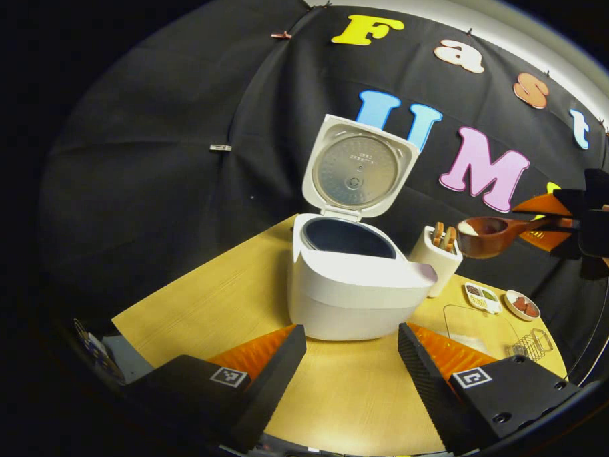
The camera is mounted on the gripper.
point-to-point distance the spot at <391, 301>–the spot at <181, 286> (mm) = 405
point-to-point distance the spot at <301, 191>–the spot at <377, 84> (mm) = 607
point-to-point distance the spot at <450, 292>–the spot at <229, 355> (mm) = 699
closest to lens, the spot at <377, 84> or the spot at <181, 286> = spot at <181, 286>
